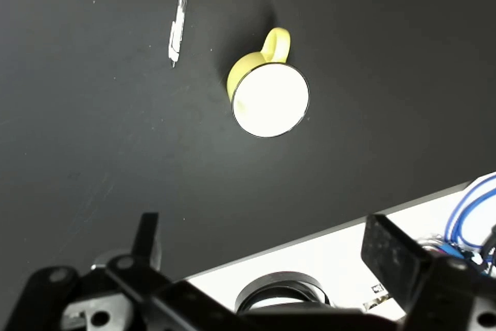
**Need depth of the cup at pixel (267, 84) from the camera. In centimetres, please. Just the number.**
44.4

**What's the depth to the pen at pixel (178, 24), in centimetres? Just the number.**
48.9

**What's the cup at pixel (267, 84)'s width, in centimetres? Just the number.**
8.7

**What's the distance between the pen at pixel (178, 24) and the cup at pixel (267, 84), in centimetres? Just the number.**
14.6

